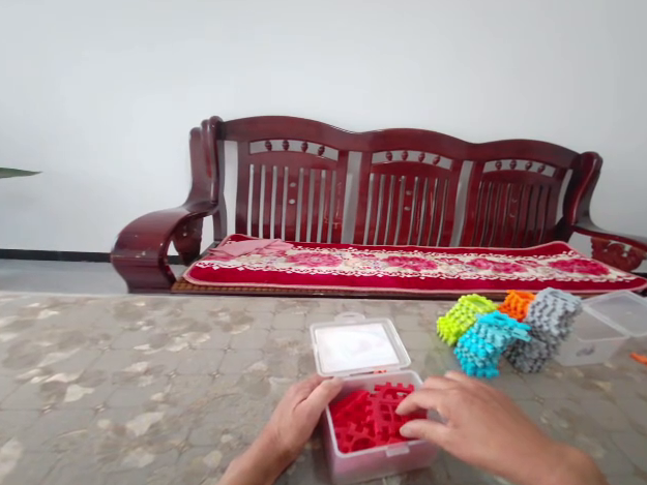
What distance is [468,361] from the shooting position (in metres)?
0.479

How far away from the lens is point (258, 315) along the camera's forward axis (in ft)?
2.072

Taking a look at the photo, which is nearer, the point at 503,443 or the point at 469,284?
the point at 503,443

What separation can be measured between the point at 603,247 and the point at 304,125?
1433mm

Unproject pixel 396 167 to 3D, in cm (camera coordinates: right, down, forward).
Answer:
(31.3, -42.3, 136.3)

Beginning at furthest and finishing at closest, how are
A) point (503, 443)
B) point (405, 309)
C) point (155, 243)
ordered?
point (155, 243), point (405, 309), point (503, 443)

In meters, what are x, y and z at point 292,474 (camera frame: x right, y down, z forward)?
(-0.031, 0.321, 0.342)

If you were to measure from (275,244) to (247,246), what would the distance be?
11.5cm

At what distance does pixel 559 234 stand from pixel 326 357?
1563 mm

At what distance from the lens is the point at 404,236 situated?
1.444 metres

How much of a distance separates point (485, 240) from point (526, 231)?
0.229 metres

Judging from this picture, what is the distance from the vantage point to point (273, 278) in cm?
100.2

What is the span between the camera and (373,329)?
462 mm

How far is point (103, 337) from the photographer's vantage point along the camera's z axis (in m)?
0.567

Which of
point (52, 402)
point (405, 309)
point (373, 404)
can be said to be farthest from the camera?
point (405, 309)

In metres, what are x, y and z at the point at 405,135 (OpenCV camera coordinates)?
(0.347, -0.598, 1.343)

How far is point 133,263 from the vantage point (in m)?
0.917

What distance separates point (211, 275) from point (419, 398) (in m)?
0.818

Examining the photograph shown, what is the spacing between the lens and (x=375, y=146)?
1.351 m

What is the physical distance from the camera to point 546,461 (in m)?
0.219

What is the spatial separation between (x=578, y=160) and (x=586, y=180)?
124mm

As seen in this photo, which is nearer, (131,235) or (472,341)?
(472,341)

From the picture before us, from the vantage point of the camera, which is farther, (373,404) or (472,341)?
(472,341)
